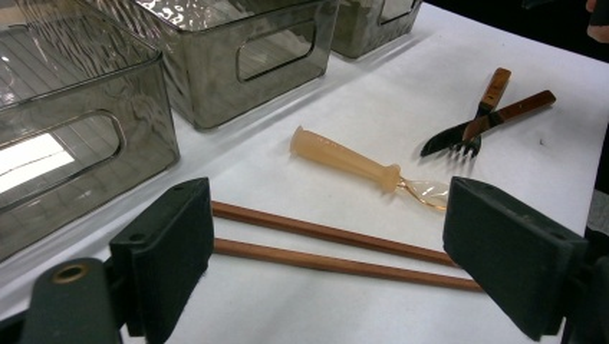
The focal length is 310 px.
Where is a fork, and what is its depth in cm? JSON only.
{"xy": [487, 105], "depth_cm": 29.3}
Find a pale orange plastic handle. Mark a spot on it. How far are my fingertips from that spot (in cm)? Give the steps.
Where the fingertips would meet: pixel (332, 190), depth ≈ 11.2 cm
Pale orange plastic handle: pixel (312, 146), depth ≈ 22.6 cm
Ahead = object depth - fingertip depth = 22.6 - 11.2 = 11.4 cm
Right of the fingertips ≈ -0.4 cm
Down from the fingertips ≈ -2.5 cm
Distance = √(ahead² + right² + down²) = √(11.4² + (-0.4)² + (-2.5)²) = 11.7 cm
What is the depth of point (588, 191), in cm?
24.1
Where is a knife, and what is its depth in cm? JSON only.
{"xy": [447, 139], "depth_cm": 25.4}
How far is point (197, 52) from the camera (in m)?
0.19
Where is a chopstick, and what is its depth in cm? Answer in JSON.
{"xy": [229, 247], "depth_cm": 16.7}
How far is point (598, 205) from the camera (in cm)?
23.1
